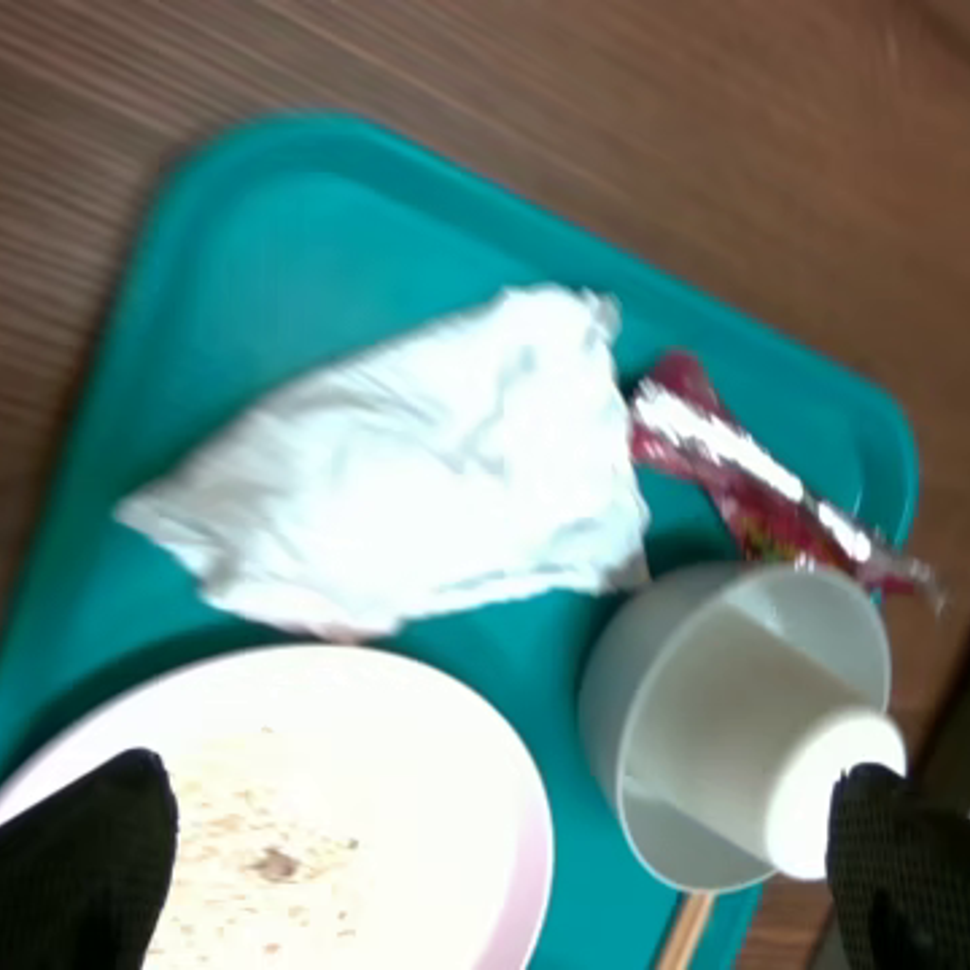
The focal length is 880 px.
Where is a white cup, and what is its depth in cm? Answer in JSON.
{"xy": [758, 726], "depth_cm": 26.0}
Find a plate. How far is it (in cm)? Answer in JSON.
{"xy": [386, 715], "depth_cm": 27.0}
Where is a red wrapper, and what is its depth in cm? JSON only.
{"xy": [693, 443], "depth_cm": 30.2}
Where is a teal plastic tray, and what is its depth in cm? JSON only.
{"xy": [327, 238], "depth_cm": 24.7}
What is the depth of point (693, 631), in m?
0.285
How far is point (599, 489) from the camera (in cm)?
28.3
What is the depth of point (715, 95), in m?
0.297
